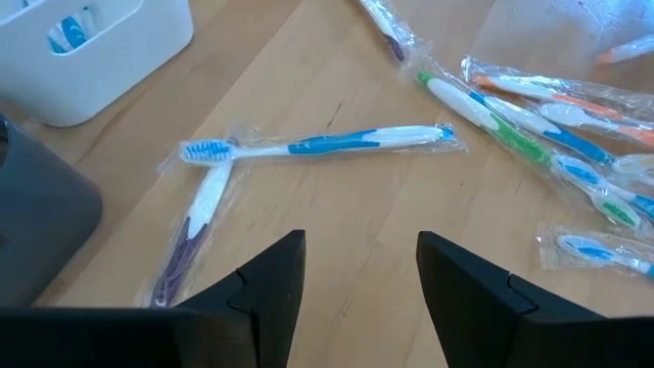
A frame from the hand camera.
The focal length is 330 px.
To bring the tool in line with the purple handle at pixel (189, 240), nudge it left.
Along where the gripper points, the separation between its tips and the purple handle at pixel (189, 240) is 7 centimetres.
